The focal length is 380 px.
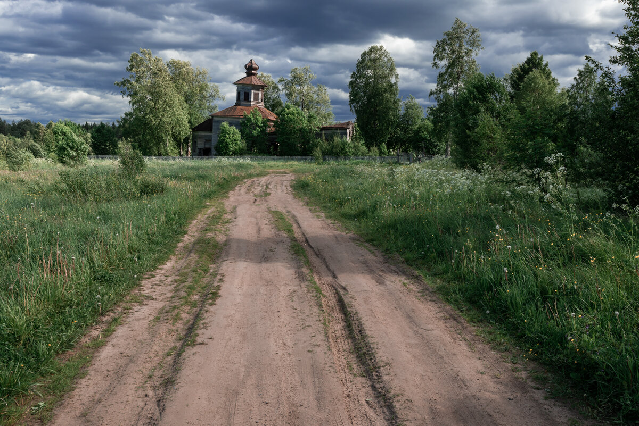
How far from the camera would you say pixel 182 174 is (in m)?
23.3

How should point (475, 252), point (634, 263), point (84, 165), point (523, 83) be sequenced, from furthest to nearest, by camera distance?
point (523, 83) > point (84, 165) > point (475, 252) > point (634, 263)

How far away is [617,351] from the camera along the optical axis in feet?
13.5

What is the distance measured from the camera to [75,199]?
44.6 feet

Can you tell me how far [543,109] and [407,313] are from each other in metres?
8.36

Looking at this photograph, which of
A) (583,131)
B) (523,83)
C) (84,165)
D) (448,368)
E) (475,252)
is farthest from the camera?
(523,83)

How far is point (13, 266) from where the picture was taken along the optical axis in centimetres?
658

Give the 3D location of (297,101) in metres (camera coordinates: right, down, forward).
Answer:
(-4.22, -21.35, 72.88)

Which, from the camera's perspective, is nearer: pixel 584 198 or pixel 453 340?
pixel 453 340

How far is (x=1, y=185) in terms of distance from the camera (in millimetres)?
17984

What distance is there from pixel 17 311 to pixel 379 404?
480 centimetres

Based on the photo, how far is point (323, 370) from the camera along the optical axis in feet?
14.2

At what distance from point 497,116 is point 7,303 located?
26.0 m

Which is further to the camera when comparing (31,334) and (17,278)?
(17,278)

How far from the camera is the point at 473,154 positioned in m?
24.2

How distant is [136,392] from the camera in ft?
12.9

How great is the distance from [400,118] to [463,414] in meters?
59.8

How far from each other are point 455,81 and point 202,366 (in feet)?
134

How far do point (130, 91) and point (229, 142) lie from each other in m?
16.3

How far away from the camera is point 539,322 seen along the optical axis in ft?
16.6

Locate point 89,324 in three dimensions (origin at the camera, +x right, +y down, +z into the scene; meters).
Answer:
(-3.29, 1.60, 5.47)

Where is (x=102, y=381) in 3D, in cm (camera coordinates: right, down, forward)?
(-236, 184, 416)

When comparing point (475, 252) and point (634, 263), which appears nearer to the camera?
point (634, 263)
